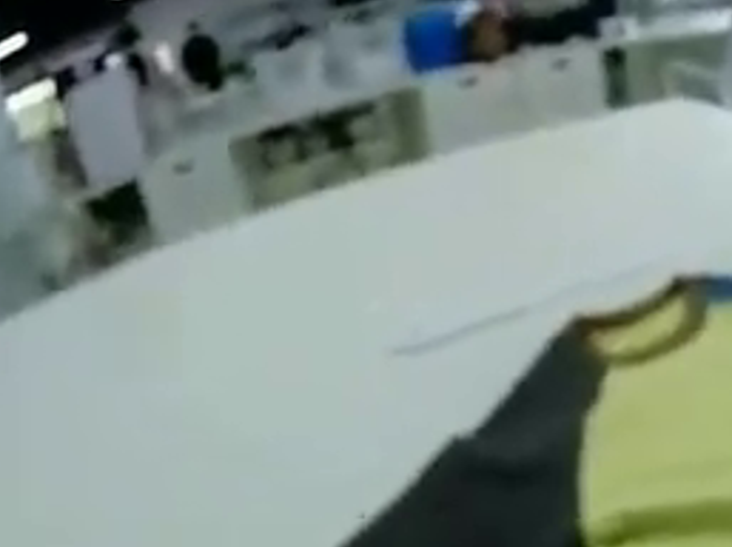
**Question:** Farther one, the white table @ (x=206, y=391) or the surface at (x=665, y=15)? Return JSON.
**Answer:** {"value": "surface at (x=665, y=15)"}

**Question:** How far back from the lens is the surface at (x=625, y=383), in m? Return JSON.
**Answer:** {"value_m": 0.404}

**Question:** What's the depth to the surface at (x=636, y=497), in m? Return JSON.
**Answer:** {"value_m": 0.301}

